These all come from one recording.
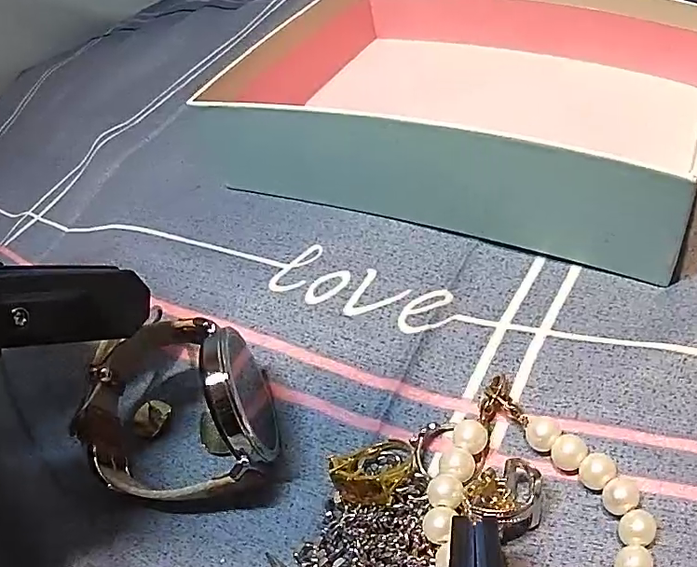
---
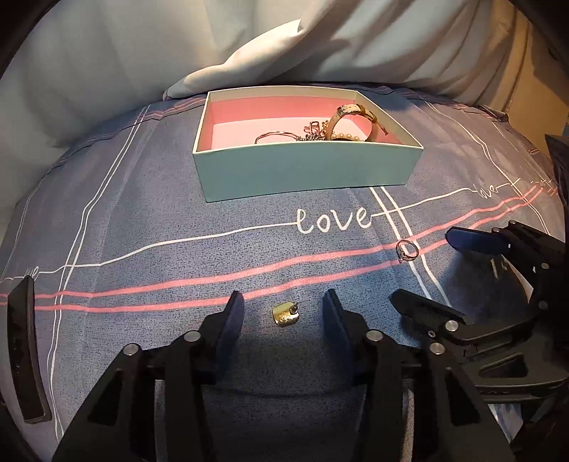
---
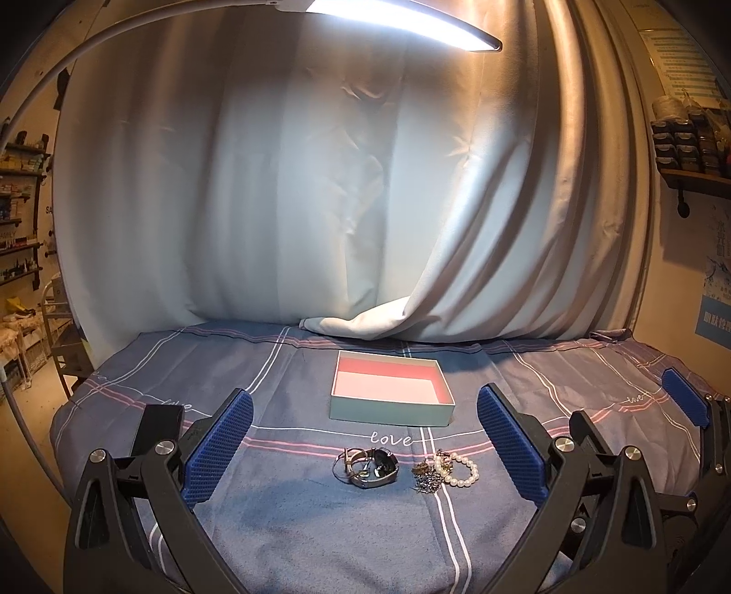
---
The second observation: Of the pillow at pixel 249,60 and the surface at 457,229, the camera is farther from the pillow at pixel 249,60.
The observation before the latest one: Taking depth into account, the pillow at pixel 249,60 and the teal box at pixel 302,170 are 0.223 metres apart.
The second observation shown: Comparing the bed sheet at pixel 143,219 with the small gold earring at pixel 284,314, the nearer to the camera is the small gold earring.
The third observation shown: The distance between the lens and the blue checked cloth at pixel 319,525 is 0.230 metres.
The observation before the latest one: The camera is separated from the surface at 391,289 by 0.133 metres.
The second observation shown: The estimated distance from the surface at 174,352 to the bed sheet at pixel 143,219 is 0.142 metres.
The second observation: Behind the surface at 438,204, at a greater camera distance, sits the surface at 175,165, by 0.029 metres.
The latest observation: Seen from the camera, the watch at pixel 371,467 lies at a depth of 0.332 metres.
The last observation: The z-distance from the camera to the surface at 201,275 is 0.621 metres.
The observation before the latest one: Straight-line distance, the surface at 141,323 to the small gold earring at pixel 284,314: 0.093 metres.
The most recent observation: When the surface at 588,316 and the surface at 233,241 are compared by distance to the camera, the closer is the surface at 233,241.
